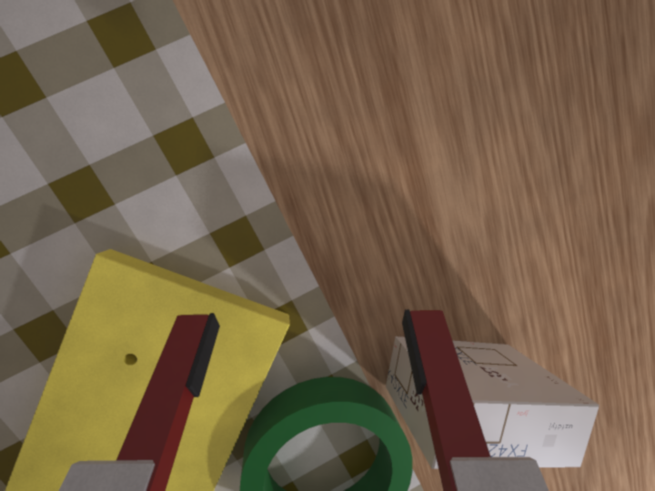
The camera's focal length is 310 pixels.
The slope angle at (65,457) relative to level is 0°.
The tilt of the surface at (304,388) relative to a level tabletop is 90°.
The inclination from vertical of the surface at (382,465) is 0°.
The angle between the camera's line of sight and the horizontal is 76°.
